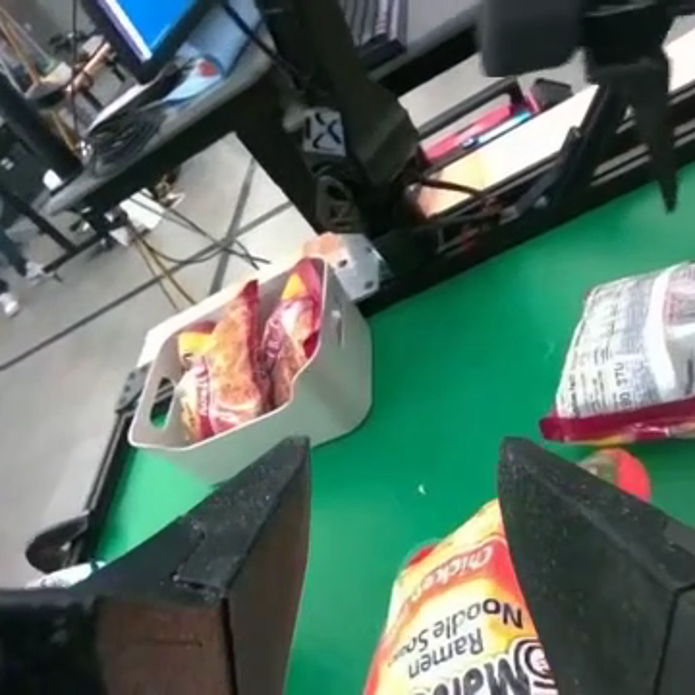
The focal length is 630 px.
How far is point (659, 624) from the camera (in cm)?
6.0
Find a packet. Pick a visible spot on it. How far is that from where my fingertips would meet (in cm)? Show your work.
Where the fingertips would meet: pixel (406, 462), depth ≈ 11.0 cm
Packet: pixel (667, 373), depth ≈ 31.8 cm
Ahead = object depth - fingertip depth = 31.8 - 11.0 = 20.8 cm
Right of the fingertips ≈ 15.2 cm
Down from the fingertips ≈ -0.9 cm
Distance = sqrt(ahead^2 + right^2 + down^2) = sqrt(20.8^2 + 15.2^2 + (-0.9)^2) = 25.8 cm
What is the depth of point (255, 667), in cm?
7.0
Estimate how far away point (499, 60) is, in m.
0.23
